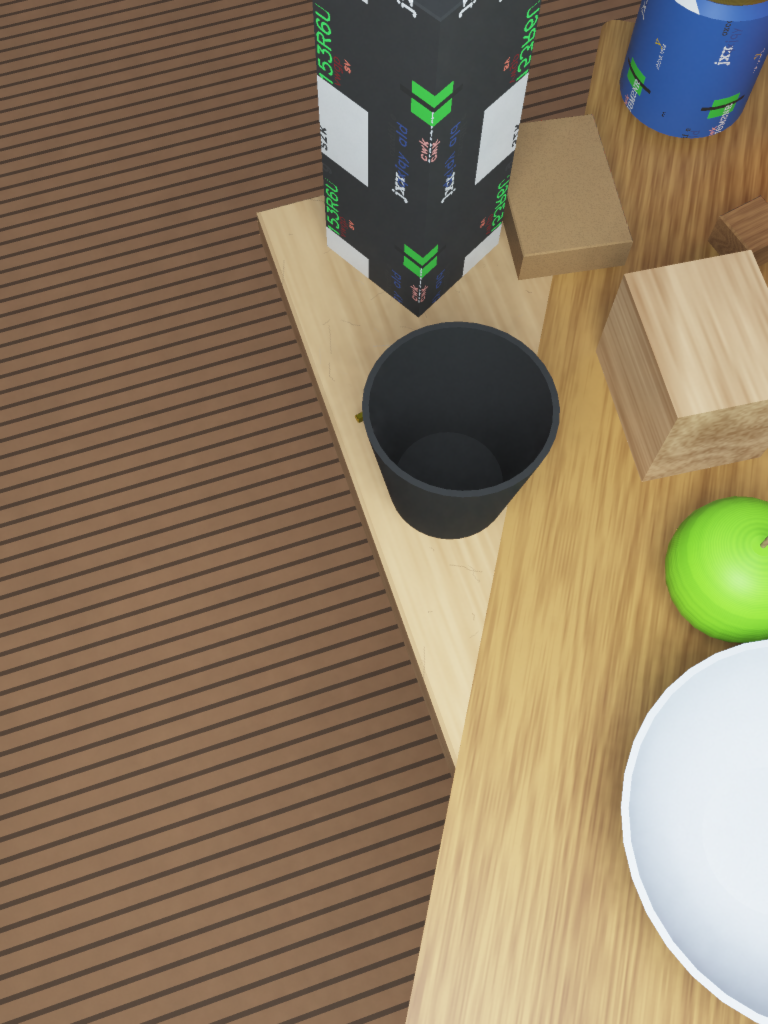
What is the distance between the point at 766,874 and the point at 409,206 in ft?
1.125

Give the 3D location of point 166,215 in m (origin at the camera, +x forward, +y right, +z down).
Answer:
(1.530, -0.308, -0.419)

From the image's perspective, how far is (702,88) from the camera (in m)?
0.593

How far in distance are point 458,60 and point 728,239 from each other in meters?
0.226

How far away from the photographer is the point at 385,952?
116.3 cm

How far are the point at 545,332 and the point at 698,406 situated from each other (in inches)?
4.77

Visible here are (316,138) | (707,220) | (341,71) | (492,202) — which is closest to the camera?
(341,71)

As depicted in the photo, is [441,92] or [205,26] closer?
[441,92]

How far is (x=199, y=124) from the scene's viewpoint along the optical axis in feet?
5.225

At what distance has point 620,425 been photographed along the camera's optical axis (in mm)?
563

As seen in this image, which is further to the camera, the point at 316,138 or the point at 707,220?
the point at 316,138

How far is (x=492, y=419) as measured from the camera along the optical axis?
53.5cm

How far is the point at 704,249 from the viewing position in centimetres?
60.6

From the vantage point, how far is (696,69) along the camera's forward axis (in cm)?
58.2

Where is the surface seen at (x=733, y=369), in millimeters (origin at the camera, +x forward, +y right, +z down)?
(496, 160, -65)

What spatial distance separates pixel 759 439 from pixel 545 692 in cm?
16.5

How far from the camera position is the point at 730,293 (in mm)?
512

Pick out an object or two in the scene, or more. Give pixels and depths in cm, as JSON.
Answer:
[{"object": "block", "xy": [743, 230], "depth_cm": 58.3}, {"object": "box", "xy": [563, 201], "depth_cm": 58.9}]
